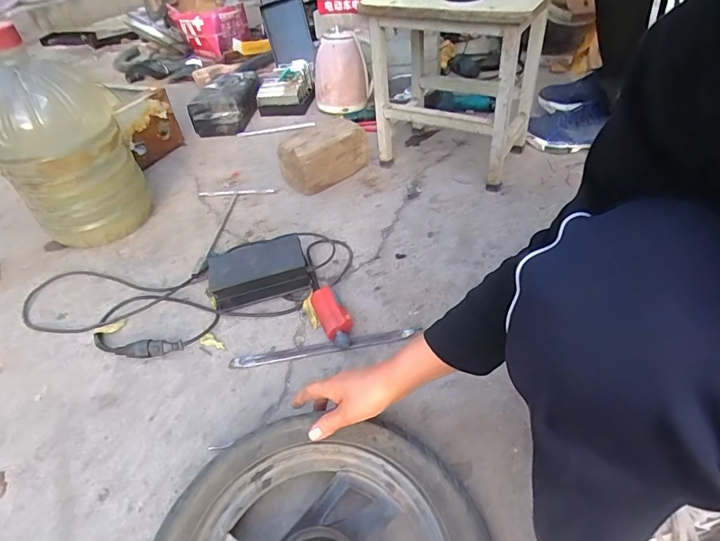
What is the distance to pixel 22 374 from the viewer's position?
68.3 cm

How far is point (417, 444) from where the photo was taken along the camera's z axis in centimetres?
50.8

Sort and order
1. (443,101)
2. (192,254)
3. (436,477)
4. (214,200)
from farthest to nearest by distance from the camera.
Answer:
1. (443,101)
2. (214,200)
3. (192,254)
4. (436,477)

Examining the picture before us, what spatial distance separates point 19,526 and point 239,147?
3.005ft

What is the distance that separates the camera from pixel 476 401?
2.003 feet

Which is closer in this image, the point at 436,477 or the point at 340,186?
the point at 436,477

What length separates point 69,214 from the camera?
0.826m

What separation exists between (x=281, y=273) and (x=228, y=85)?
76.1 centimetres

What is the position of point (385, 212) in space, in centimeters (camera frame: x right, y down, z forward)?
(5.4, -12.2, 92.9)

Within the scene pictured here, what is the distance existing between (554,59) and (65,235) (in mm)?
1419

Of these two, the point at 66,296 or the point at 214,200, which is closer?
the point at 66,296

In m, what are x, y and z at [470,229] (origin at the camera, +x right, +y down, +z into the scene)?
(0.221, -0.082, 0.879)

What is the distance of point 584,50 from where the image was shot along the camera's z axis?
1.244 metres

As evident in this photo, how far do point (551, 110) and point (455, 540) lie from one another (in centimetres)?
108.1

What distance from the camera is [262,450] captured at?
0.513 meters

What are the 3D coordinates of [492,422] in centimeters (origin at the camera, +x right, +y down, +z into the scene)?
(18.0, 20.6, 59.5)

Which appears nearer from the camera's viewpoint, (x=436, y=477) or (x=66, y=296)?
(x=436, y=477)

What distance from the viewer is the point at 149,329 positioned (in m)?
0.736

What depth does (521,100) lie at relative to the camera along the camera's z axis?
96.1 cm

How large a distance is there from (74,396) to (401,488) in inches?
19.59

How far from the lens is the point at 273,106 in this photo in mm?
1277

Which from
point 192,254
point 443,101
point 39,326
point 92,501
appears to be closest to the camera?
point 92,501

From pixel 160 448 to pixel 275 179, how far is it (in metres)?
0.644
